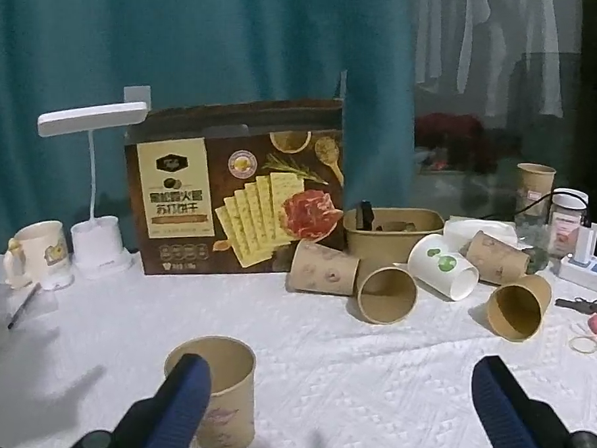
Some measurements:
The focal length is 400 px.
Input: open gripper how much for the white cup at (436, 264)? A rough figure will do.
Output: The width across the white cup at (436, 264) works out to 0.06 m.
Input: I'd like the real length of the white cup at (436, 264), please. A rough figure will do.
Output: The true length of the white cup at (436, 264), not its pixel size, is 0.10 m.
Input: Judging from the image, how far is the cracker box at (228, 187) from the white cup at (436, 264)? A rough figure will do.
Output: From the cracker box at (228, 187) to the white cup at (436, 264) it is 0.31 m.
